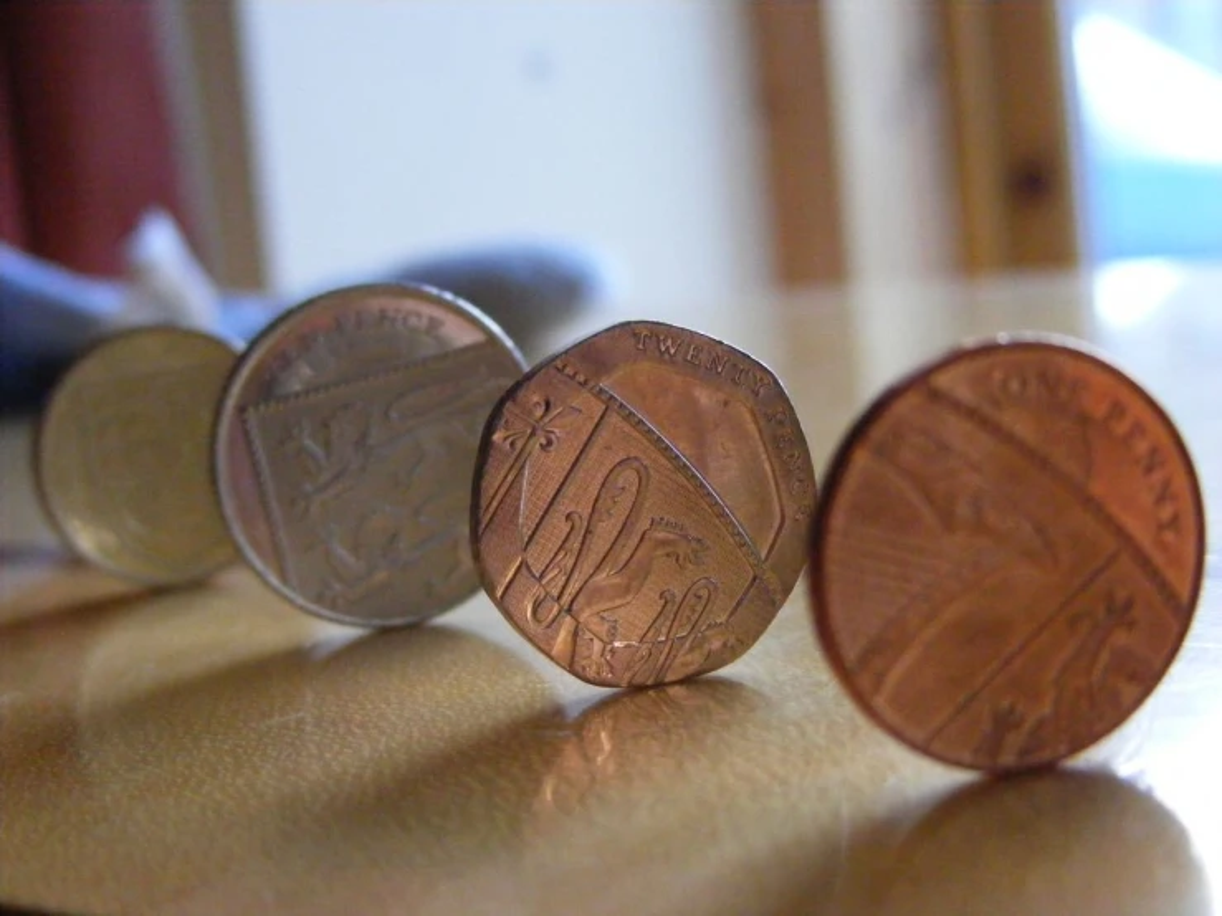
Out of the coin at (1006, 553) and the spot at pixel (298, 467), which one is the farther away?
the spot at pixel (298, 467)
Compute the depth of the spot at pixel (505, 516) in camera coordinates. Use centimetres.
around 11.1 centimetres
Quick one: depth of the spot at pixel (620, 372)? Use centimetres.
around 11.1 centimetres
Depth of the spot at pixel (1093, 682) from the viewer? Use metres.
around 0.098 metres
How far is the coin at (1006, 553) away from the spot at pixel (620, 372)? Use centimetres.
around 2.4 centimetres
